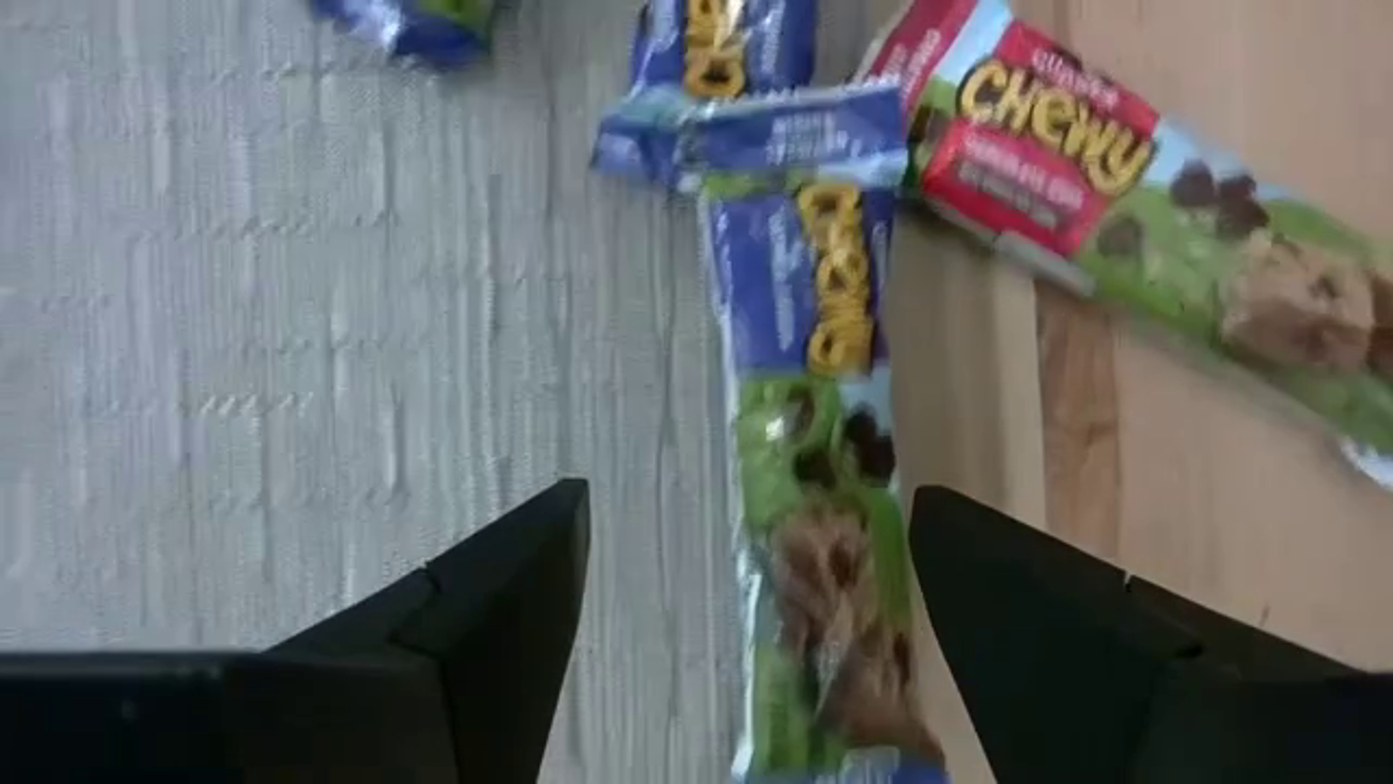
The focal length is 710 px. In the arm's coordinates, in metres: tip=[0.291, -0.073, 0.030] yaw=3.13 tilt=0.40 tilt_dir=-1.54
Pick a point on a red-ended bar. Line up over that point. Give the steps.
Red-ended bar: pixel (1132, 218)
Where the gripper would land: (764, 517)
Gap right in the image ≈ 0.065 m
Gap up in the image ≈ 0.051 m
Image right, in the arm's axes = (cos(yaw), sin(yaw)) = (cos(3.13), sin(3.13)) = (-1.000, 0.012)
Image up, in the arm's axes = (-sin(yaw), cos(yaw)) = (-0.012, -1.000)
Move = gap right × image right + gap up × image up = 0.065 × (-1.000, 0.012) + 0.051 × (-0.012, -1.000) = (-0.066, -0.050) m
Goal = tip + move = (0.291, -0.073) + (-0.066, -0.050) = (0.225, -0.123) m
Length of the move = √((-0.066)² + (-0.050)²) = 0.083 m
Already lined up (within 0.02 m)? 0.083 ≥ 0.02, so no
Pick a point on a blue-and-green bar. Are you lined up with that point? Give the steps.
Blue-and-green bar: pixel (817, 414)
Where the gripper would land: (764, 517)
Gap right in the image ≈ 0.009 m
Gap up in the image ≈ 0.016 m
Image right, in the arm's axes = (cos(yaw), sin(yaw)) = (cos(3.13), sin(3.13)) = (-1.000, 0.012)
Image up, in the arm's axes = (-sin(yaw), cos(yaw)) = (-0.012, -1.000)
Move = gap right × image right + gap up × image up = 0.009 × (-1.000, 0.012) + 0.016 × (-0.012, -1.000) = (-0.009, -0.016) m
Goal = tip + move = (0.291, -0.073) + (-0.009, -0.016) = (0.282, -0.089) m
Length of the move = √((-0.009)² + (-0.016)²) = 0.018 m
Lined up (within 0.02 m)? 0.018 < 0.02, so yes
